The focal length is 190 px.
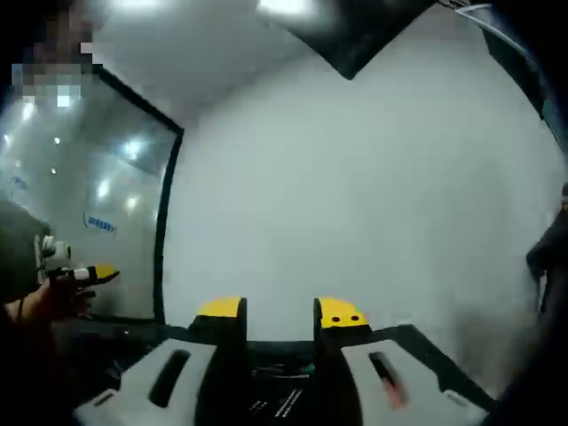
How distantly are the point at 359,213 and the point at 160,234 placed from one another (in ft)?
3.818

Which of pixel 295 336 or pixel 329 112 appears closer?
pixel 295 336

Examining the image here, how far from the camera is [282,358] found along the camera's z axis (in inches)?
14.11

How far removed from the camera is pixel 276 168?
0.829 metres

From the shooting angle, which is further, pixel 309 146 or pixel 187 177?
pixel 187 177

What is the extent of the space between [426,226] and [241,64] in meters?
1.519

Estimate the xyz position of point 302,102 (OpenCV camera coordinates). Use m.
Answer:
(0.112, -0.599, 0.899)

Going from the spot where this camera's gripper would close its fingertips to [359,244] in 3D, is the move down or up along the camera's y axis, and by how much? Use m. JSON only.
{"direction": "down", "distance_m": 0.053}

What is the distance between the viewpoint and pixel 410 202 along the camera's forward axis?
547mm

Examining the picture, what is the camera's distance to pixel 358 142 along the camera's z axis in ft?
2.279

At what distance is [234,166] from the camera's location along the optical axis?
37.33 inches

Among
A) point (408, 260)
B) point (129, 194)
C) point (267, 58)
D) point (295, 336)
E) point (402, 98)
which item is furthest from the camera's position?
point (267, 58)

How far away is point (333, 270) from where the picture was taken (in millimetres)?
602

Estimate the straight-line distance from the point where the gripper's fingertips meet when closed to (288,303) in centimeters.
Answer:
56.9

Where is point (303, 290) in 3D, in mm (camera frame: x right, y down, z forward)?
(79, 276, 621)

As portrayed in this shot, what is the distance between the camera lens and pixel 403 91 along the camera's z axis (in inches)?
25.88

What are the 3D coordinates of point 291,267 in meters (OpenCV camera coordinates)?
(0.036, 0.201, 0.667)

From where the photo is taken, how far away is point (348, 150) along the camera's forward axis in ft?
2.319

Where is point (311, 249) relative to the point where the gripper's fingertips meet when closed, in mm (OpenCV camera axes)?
(94, 78, 529)

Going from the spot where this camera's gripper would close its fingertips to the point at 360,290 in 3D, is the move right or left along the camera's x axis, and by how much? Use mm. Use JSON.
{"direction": "right", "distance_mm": 249}

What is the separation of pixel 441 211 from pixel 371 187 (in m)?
0.288

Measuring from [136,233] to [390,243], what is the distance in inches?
51.18

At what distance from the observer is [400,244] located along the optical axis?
52.8 cm

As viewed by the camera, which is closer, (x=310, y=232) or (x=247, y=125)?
(x=310, y=232)

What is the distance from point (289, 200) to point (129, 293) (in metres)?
1.035

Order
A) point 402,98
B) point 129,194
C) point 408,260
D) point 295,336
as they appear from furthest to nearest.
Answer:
1. point 129,194
2. point 402,98
3. point 295,336
4. point 408,260

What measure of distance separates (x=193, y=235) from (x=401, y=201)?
98.4 cm
